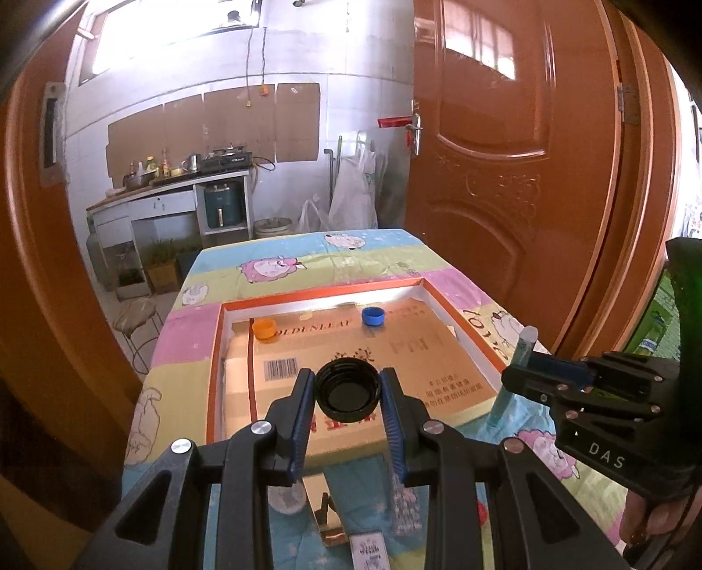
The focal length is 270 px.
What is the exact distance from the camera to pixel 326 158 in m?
1.877

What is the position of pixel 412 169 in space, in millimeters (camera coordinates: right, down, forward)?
(269, -574, 1005)

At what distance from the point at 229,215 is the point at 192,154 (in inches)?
27.25

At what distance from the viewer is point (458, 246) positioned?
2.772 ft

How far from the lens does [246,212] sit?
59.30 inches

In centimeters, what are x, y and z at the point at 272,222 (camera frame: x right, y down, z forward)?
(-57.6, -63.4, 191.0)

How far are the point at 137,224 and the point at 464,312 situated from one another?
1.928 m

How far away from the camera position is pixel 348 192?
1.447 m

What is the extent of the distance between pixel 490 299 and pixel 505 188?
1.286 feet

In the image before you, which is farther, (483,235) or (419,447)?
(483,235)

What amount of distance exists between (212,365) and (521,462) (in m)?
0.268

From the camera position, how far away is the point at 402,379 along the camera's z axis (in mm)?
275

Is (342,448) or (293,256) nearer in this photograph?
(342,448)

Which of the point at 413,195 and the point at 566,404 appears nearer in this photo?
the point at 566,404

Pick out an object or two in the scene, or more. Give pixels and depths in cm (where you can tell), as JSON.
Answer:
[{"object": "white printed box", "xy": [371, 553]}, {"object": "blue cap", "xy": [373, 316], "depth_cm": 36.2}, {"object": "wooden door", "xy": [505, 176], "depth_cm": 57.6}, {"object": "shallow orange-rimmed tray", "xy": [213, 373], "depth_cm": 24.0}, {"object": "black bottle cap", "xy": [348, 389], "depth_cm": 11.8}, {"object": "teal box", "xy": [524, 347], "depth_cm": 14.4}]

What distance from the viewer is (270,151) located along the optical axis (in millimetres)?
1726

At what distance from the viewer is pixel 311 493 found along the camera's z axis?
0.164 metres

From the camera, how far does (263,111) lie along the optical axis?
5.051 feet
